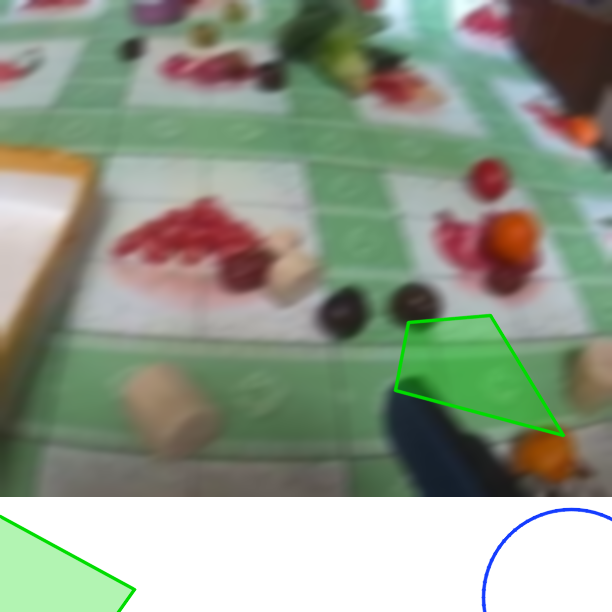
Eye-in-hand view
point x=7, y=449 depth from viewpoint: 6.5 inches
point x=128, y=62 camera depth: 15.6 inches
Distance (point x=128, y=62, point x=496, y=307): 14.4 inches
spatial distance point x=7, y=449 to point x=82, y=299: 3.5 inches
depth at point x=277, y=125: 14.1 inches
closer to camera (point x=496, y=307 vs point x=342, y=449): point x=342, y=449
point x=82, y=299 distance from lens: 8.9 inches
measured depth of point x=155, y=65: 15.6 inches
